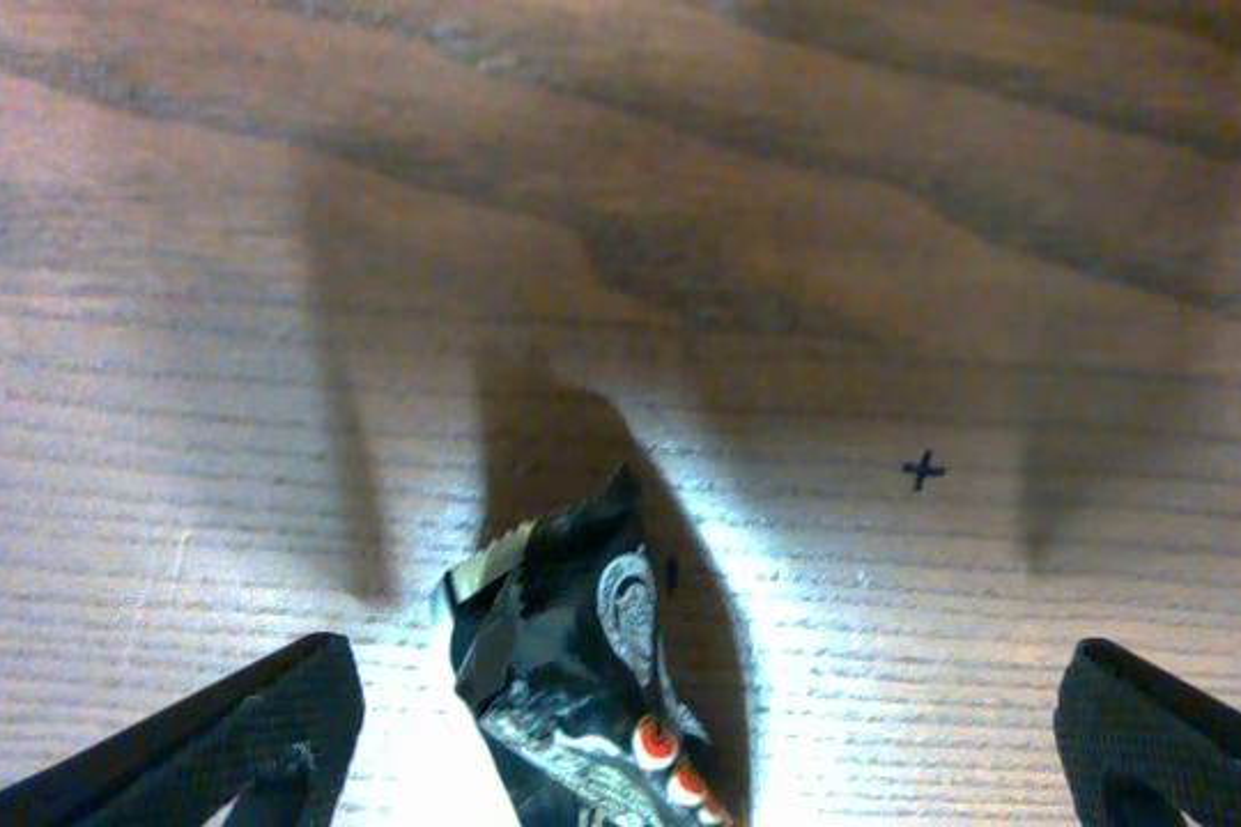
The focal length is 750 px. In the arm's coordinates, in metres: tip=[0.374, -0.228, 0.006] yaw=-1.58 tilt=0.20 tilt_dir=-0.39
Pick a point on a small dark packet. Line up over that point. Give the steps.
Small dark packet: at (591, 731)
Spot straight below the gripper: (688, 619)
Gap right in the picture: about -0.012 m
Gap up in the picture: about 0.001 m
Picture right, in the arm's axes = (cos(yaw), sin(yaw)) = (cos(-1.58), sin(-1.58)) = (-0.009, -1.000)
Picture up, in the arm's axes = (-sin(yaw), cos(yaw)) = (1.000, -0.009)
Move = gap right * picture right + gap up * picture up = -0.012 * (-0.009, -1.000) + 0.001 * (1.000, -0.009) = (0.001, 0.012) m
Goal = tip + move = (0.374, -0.228) + (0.001, 0.012) = (0.375, -0.216) m
Distance to move = sqrt(0.001^2 + 0.012^2) = 0.012 m
Lined up to begin with (within 0.02 m)? 0.012 < 0.02, so yes
